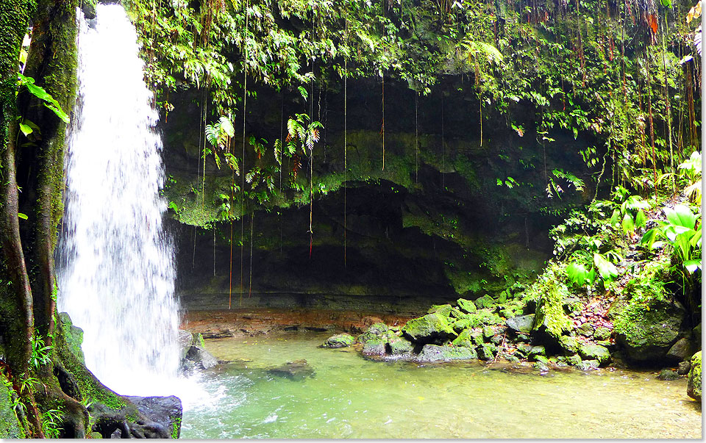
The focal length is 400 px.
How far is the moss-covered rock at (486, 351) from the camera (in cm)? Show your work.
Opposite edges: (476, 352), (498, 352)
True span: about 37.7 cm
Apparent span = 498 - 476 = 22 px
Distance from the camera = focal length * true span / apparent span = 400 * 37.7 / 22 = 685.5 cm
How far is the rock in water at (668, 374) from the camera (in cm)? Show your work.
Opposite edges: (657, 376), (679, 376)
True span: about 31.1 cm
Apparent span = 679 - 657 = 22 px
Distance from the camera = focal length * true span / apparent span = 400 * 31.1 / 22 = 565.5 cm
